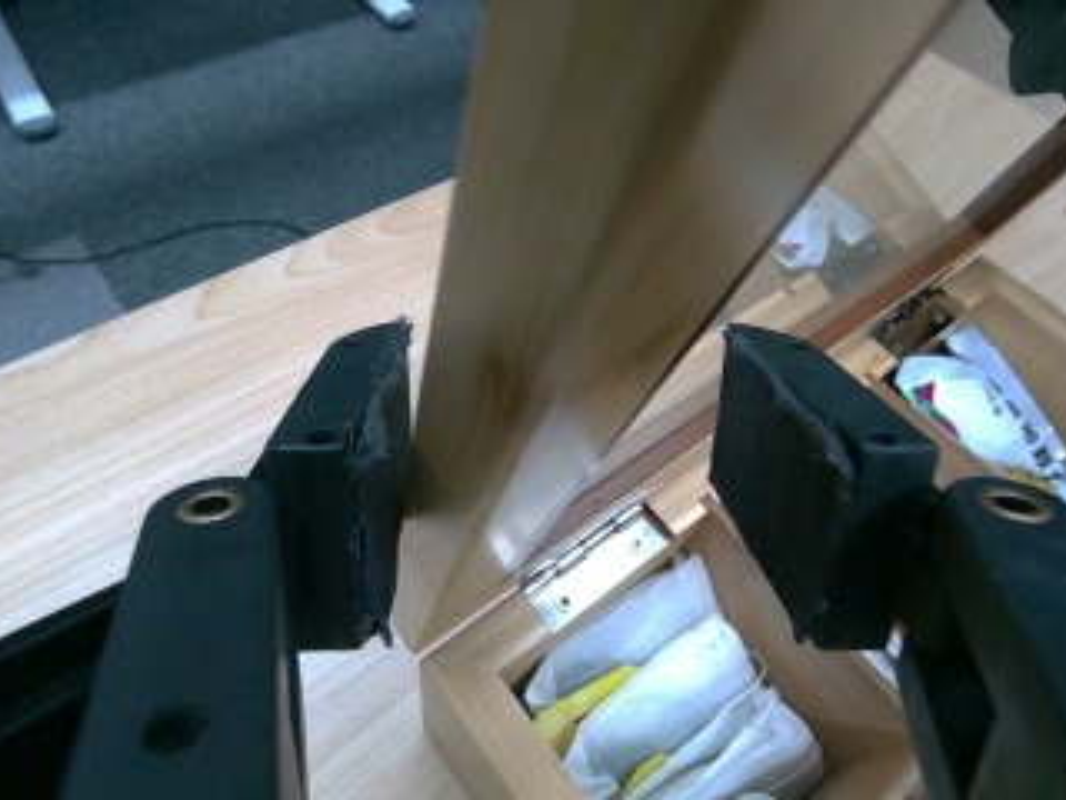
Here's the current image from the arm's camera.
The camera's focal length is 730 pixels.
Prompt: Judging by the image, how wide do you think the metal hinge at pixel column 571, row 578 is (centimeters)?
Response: 1.4 cm.

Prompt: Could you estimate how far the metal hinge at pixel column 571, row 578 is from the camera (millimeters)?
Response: 168 mm.

